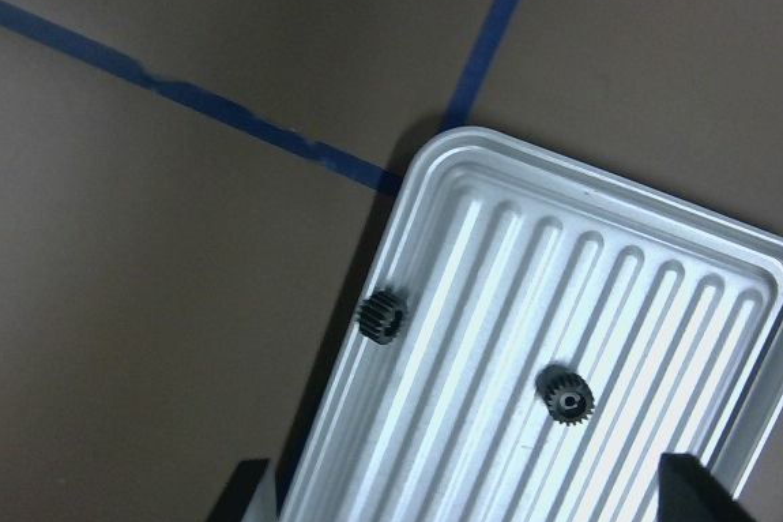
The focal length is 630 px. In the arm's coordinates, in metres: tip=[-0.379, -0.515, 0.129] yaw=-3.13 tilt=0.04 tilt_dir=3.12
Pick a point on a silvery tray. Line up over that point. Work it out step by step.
Silvery tray: at (616, 326)
Going straight down, the gripper lands at: (430, 333)
Error right in the picture ≈ 0.087 m
Error up in the picture ≈ 0.001 m
Picture right, in the arm's axes = (cos(yaw), sin(yaw)) = (cos(-3.13), sin(-3.13)) = (-1.000, -0.012)
Picture up, in the arm's axes = (-sin(yaw), cos(yaw)) = (0.012, -1.000)
Move = error right × picture right + error up × picture up = 0.087 × (-1.000, -0.012) + 0.001 × (0.012, -1.000) = (-0.087, -0.002) m
New position = tip + move = (-0.379, -0.515) + (-0.087, -0.002) = (-0.466, -0.517) m
Length of the move = √((-0.087)² + (-0.002)²) = 0.087 m
Already lined up (within 0.02 m)? 0.087 ≥ 0.02, so no
